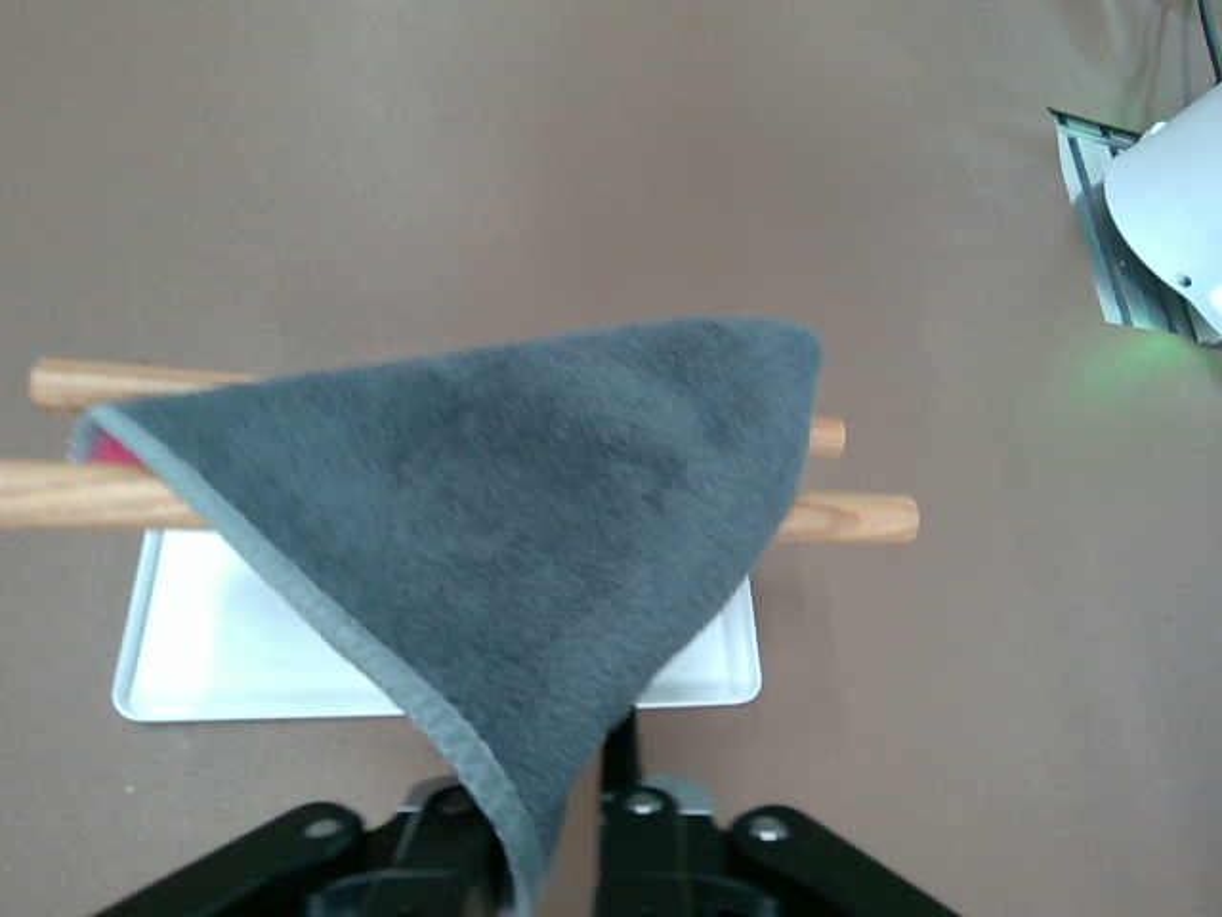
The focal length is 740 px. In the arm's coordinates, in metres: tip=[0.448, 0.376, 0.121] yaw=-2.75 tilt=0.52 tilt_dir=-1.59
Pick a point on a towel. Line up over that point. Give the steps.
Towel: pixel (506, 526)
Going straight down, the gripper lands at: (570, 746)
Gap right in the image ≈ -0.018 m
Gap up in the image ≈ 0.043 m
Image right, in the arm's axes = (cos(yaw), sin(yaw)) = (cos(-2.75), sin(-2.75)) = (-0.924, -0.382)
Image up, in the arm's axes = (-sin(yaw), cos(yaw)) = (0.382, -0.924)
Move = gap right * image right + gap up * image up = -0.018 * (-0.924, -0.382) + 0.043 * (0.382, -0.924) = (0.033, -0.033) m
Goal = tip + move = (0.448, 0.376) + (0.033, -0.033) = (0.481, 0.343) m
Distance to move = sqrt(0.033^2 + (-0.033)^2) = 0.047 m
Lined up before the move (within 0.02 m)? 0.047 >= 0.02, so no
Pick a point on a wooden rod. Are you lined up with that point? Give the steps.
Wooden rod: pixel (65, 386)
Going straight down, the gripper lands at: (570, 746)
Gap right in the image ≈ -0.110 m
Gap up in the image ≈ 0.070 m
Image right, in the arm's axes = (cos(yaw), sin(yaw)) = (cos(-2.75), sin(-2.75)) = (-0.924, -0.382)
Image up, in the arm's axes = (-sin(yaw), cos(yaw)) = (0.382, -0.924)
Move = gap right * image right + gap up * image up = -0.110 * (-0.924, -0.382) + 0.070 * (0.382, -0.924) = (0.128, -0.023) m
Goal = tip + move = (0.448, 0.376) + (0.128, -0.023) = (0.576, 0.353) m
Distance to move = sqrt(0.128^2 + (-0.023)^2) = 0.130 m
Lined up (within 0.02 m)? 0.130 >= 0.02, so no
